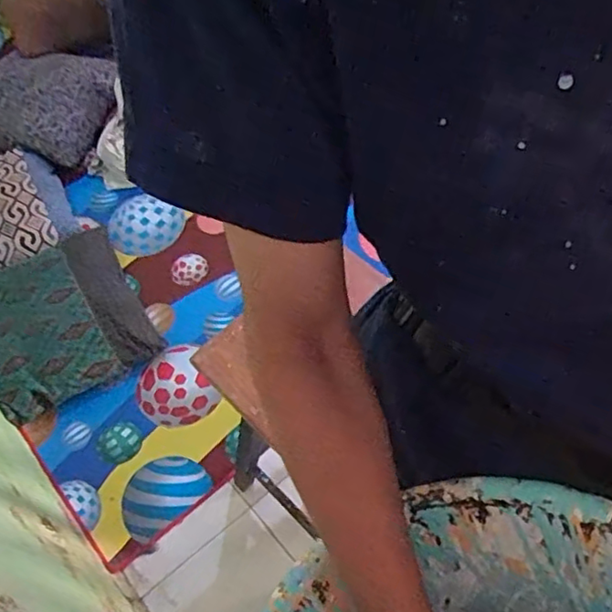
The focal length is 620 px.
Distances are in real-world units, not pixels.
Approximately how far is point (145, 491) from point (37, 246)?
73.3 centimetres

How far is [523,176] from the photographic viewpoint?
0.839 ft

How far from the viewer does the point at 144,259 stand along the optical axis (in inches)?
65.15

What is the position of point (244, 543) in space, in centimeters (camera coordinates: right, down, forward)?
(-13.1, 50.2, 126.5)

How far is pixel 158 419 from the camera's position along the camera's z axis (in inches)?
56.00

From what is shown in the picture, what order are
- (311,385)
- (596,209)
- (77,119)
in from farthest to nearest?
(77,119) → (311,385) → (596,209)

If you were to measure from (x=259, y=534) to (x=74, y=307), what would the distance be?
67.7 centimetres

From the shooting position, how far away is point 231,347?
0.890 metres

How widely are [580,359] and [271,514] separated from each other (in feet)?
3.478

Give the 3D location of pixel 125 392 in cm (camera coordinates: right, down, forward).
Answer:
(-43.3, 20.7, 145.0)

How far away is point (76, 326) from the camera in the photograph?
142.6cm

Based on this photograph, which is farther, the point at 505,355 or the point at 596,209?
the point at 505,355

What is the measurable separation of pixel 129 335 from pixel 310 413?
48.25 inches

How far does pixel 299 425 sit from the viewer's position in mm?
349

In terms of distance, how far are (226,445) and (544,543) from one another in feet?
3.365

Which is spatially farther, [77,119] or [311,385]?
[77,119]

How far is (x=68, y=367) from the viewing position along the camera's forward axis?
55.14 inches

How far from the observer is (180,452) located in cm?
135.8

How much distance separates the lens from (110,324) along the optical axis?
147.5cm

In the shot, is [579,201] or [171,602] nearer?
[579,201]

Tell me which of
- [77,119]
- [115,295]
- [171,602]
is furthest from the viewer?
[77,119]

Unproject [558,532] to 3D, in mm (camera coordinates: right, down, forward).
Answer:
(160, 145, 394)

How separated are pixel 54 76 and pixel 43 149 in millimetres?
279
